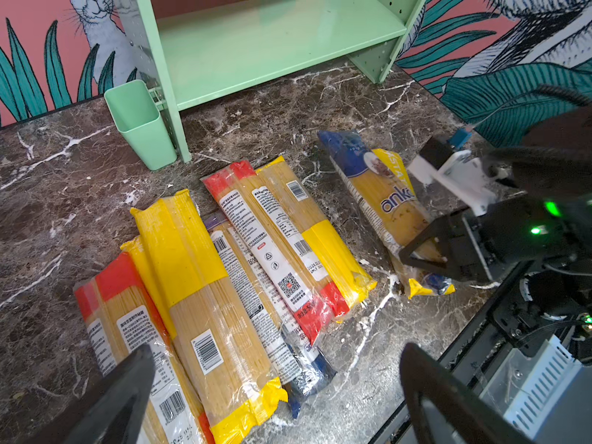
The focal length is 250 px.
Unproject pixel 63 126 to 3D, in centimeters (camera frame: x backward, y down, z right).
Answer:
(-42.6, -16.7, -43.7)

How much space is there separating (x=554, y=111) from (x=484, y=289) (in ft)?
1.323

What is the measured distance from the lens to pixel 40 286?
321 mm

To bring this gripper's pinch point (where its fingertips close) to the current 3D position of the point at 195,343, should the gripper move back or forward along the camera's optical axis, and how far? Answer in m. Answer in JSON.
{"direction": "forward", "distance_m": 0.192}

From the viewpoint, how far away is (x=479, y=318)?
422 millimetres

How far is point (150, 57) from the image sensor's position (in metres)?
0.280

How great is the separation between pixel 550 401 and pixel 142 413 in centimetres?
53.7

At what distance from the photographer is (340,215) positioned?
45.4 centimetres

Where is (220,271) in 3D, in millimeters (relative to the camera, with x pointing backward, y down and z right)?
(-332, 62, -104)

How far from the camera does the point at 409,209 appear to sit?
13.53 inches

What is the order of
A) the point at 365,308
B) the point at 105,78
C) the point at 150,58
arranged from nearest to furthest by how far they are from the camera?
the point at 150,58 → the point at 365,308 → the point at 105,78

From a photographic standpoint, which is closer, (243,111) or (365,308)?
(365,308)

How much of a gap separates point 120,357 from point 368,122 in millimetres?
586

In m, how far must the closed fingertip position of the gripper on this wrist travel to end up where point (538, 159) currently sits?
0.214

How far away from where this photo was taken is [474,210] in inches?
10.50

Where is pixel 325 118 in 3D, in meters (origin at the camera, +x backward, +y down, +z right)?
(-0.550, -0.215, 0.062)

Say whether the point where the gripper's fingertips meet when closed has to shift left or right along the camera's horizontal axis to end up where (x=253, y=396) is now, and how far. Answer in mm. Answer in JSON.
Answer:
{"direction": "left", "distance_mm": 39}

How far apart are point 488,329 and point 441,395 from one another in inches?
17.08

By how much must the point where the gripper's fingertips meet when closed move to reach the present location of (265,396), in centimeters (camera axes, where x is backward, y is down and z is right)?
(-19.2, 13.6, -2.7)

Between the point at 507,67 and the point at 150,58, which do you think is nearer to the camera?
the point at 150,58

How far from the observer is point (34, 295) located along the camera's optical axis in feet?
1.034

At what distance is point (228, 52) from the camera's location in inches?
15.52

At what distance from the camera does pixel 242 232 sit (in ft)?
1.193

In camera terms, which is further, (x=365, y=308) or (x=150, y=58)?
(x=365, y=308)

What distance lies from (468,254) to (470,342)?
22.1 centimetres

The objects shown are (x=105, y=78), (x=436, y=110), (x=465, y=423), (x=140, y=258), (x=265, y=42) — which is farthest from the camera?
(x=436, y=110)

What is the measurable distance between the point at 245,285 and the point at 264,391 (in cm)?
11.8
